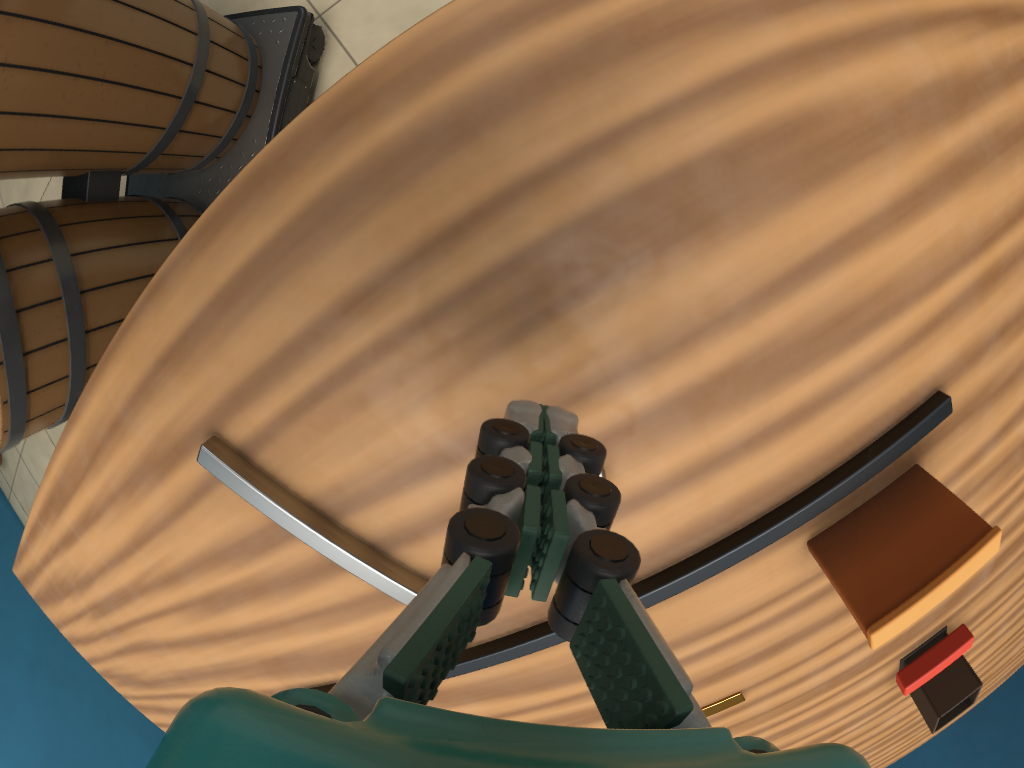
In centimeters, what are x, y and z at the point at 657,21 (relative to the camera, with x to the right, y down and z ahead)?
(6.8, -16.9, 15.9)

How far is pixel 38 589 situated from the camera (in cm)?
38.4

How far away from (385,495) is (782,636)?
0.317 meters

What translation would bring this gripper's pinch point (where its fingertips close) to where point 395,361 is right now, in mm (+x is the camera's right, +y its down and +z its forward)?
(-66, -34, 74)

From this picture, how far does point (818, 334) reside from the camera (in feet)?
0.663

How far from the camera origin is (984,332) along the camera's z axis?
7.42 inches

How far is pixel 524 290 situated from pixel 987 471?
0.398m

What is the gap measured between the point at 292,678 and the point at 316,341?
335 mm

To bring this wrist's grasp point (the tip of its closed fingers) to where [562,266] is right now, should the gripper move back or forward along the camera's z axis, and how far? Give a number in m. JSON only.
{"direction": "forward", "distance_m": 0.054}

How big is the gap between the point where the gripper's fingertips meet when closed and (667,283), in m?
0.109

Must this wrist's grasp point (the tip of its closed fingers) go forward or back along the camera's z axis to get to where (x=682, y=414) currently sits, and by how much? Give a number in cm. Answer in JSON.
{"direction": "forward", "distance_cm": 7.4}

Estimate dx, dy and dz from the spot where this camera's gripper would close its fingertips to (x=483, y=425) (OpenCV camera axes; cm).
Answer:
(-1.6, -1.1, -1.5)

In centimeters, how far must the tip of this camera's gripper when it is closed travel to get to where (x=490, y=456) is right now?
3.5

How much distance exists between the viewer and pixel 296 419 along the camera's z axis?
0.237m

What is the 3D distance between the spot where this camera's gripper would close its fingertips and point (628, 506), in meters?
0.118

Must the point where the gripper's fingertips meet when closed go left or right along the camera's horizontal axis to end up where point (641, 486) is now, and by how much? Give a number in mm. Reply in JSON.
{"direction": "right", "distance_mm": 62}

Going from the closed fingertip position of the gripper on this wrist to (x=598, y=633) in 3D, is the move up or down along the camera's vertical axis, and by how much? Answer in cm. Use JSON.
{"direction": "down", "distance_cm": 2.4}

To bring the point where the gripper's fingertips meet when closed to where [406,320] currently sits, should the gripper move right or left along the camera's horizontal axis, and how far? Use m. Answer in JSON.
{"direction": "left", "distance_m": 0.059}

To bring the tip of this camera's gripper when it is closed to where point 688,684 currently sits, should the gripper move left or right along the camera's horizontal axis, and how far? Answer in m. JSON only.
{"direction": "right", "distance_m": 0.020}

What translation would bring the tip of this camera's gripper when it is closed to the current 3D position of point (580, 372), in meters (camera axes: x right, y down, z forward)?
(0.025, -0.028, 0.070)
